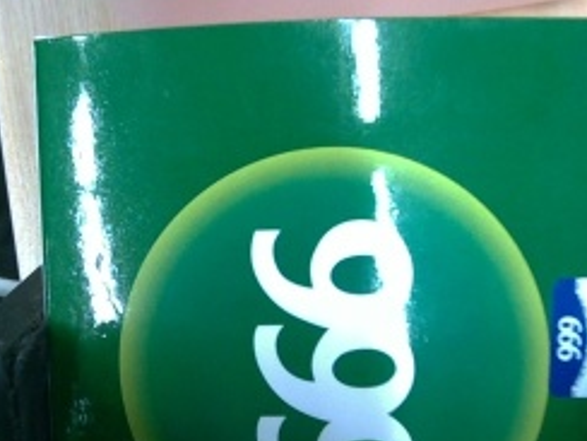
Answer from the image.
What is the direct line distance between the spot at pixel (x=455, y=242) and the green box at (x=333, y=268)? Approx. 14 millimetres.
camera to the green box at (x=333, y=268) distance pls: Approx. 59 millimetres.
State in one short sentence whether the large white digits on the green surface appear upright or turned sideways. The large white digits are turned sideways.
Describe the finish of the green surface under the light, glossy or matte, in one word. Glossy
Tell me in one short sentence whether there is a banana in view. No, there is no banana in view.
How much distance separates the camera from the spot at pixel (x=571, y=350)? Approx. 62 millimetres.
